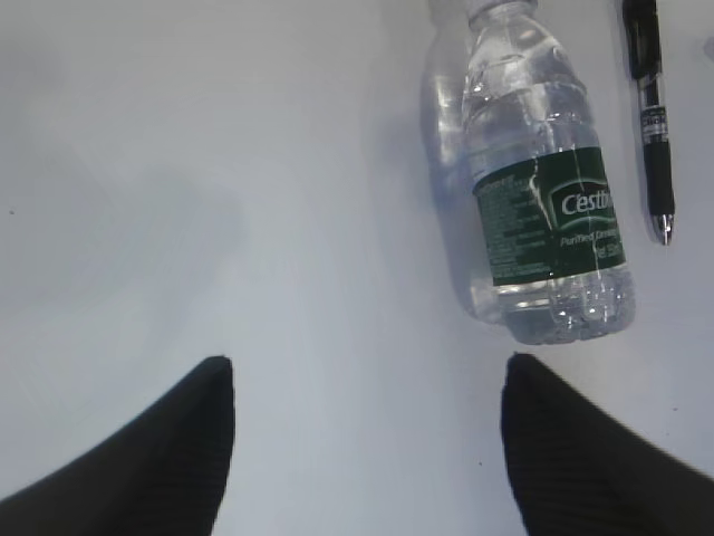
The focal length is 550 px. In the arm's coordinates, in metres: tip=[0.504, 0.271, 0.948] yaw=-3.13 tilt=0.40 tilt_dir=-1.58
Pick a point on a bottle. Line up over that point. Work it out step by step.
Bottle: pixel (556, 251)
Spot straight below the gripper: (358, 319)
Offset right in the picture ~ 0.084 m
Offset up in the picture ~ 0.036 m
Picture right, in the arm's axes = (cos(yaw), sin(yaw)) = (cos(-3.13), sin(-3.13)) = (-1.000, -0.012)
Picture up, in the arm's axes = (-sin(yaw), cos(yaw)) = (0.012, -1.000)
Move = offset right * picture right + offset up * picture up = 0.084 * (-1.000, -0.012) + 0.036 * (0.012, -1.000) = (-0.084, -0.037) m
Goal = tip + move = (0.504, 0.271) + (-0.084, -0.037) = (0.420, 0.234) m
Distance to move = sqrt((-0.084)**2 + (-0.037)**2) = 0.092 m
Lined up already (within 0.02 m)? 0.092 >= 0.02, so no
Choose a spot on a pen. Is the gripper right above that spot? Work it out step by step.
Pen: pixel (655, 136)
Spot straight below the gripper: (358, 319)
Offset right in the picture ~ 0.154 m
Offset up in the picture ~ 0.098 m
Picture right, in the arm's axes = (cos(yaw), sin(yaw)) = (cos(-3.13), sin(-3.13)) = (-1.000, -0.012)
Picture up, in the arm's axes = (-sin(yaw), cos(yaw)) = (0.012, -1.000)
Move = offset right * picture right + offset up * picture up = 0.154 * (-1.000, -0.012) + 0.098 * (0.012, -1.000) = (-0.153, -0.100) m
Goal = tip + move = (0.504, 0.271) + (-0.153, -0.100) = (0.351, 0.171) m
Distance to move = sqrt((-0.153)**2 + (-0.100)**2) = 0.183 m
Lined up (within 0.02 m)? 0.183 >= 0.02, so no
